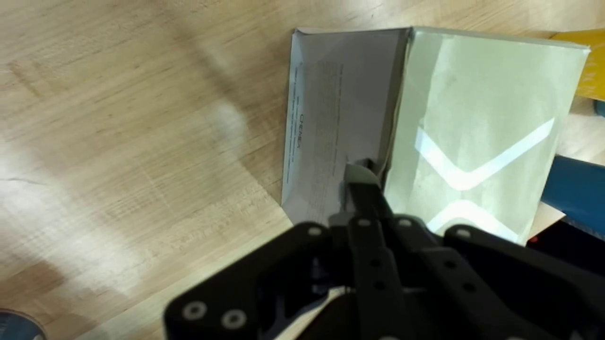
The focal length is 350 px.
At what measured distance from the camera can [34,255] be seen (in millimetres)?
269

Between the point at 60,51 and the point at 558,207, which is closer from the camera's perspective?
the point at 60,51

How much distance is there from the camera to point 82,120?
0.818 feet

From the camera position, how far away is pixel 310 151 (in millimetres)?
255

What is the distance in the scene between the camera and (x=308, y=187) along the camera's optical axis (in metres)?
0.260

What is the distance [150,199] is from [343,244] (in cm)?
21.4

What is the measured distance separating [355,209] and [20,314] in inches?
11.90

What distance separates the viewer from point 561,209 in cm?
42.9

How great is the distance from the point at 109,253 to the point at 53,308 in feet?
0.212

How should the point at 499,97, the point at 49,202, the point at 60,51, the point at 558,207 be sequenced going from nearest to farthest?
1. the point at 499,97
2. the point at 60,51
3. the point at 49,202
4. the point at 558,207

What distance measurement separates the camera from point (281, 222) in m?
0.336

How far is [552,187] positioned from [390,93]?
0.385 m

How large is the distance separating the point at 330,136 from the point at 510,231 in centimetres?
12.4

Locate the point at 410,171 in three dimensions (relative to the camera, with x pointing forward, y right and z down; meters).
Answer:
(0.171, 0.053, 0.001)

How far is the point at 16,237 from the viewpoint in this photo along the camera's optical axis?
0.854 feet

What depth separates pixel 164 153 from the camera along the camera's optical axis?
276 millimetres

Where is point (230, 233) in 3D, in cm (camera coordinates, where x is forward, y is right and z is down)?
(32.0, -6.7, 5.9)

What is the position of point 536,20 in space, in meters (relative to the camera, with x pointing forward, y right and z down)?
(0.364, 0.245, -0.158)

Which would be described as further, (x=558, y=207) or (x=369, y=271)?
(x=558, y=207)

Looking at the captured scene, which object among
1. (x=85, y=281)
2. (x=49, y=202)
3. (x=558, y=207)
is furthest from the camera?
(x=558, y=207)

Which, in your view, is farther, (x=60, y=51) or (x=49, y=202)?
(x=49, y=202)

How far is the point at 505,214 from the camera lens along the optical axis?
0.205 m

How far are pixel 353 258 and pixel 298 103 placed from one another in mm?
197
